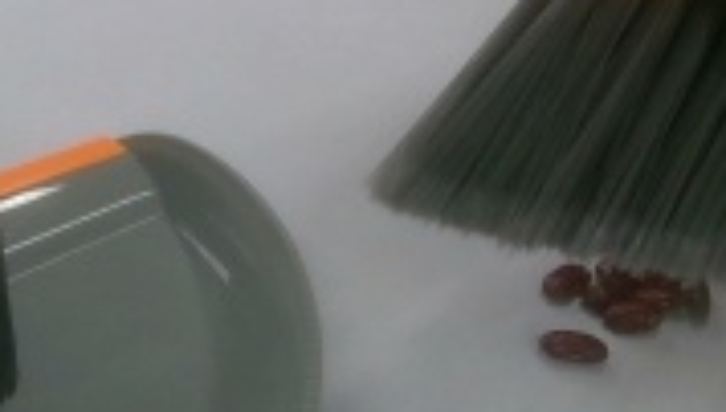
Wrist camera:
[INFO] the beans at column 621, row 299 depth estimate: 0.241 m
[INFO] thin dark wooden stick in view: No
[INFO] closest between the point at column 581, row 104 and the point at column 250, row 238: The point at column 581, row 104
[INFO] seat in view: No
